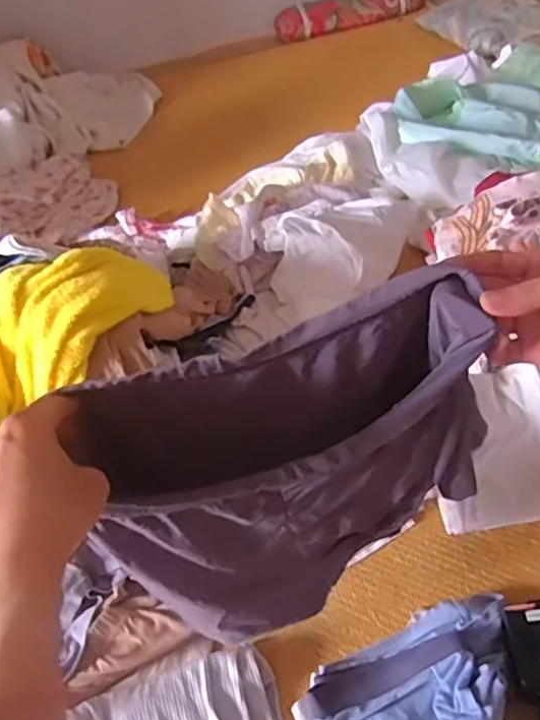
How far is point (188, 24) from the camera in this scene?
2069 millimetres

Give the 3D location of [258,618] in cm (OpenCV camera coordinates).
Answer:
(-0.8, 21.8, 52.1)

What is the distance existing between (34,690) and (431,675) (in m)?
0.396

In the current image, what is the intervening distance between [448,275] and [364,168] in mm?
894

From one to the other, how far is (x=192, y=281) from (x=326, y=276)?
0.698ft

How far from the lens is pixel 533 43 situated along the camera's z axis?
1.421 metres

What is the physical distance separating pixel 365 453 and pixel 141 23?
6.446 ft

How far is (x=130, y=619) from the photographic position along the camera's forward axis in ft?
2.105

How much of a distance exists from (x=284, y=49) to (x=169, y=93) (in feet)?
1.033

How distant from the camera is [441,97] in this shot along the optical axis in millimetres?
1287

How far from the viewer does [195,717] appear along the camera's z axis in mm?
575

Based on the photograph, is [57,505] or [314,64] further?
[314,64]

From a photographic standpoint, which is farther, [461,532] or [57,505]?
[461,532]

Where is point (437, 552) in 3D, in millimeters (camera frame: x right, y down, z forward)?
(188, 216, 676)

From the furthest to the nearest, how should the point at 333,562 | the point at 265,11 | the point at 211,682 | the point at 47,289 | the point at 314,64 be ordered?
the point at 265,11 > the point at 314,64 > the point at 47,289 > the point at 211,682 > the point at 333,562

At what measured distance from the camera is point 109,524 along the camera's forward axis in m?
0.418

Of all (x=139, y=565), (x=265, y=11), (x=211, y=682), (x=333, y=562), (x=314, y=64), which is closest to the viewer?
(x=139, y=565)

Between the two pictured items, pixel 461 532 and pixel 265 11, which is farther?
pixel 265 11

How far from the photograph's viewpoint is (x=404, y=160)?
1.130m

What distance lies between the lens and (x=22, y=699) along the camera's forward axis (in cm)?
26.9

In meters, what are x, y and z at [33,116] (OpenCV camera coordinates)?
(-0.460, -0.473, 1.431)

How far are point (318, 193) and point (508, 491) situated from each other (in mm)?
655

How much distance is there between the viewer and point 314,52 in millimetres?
1671
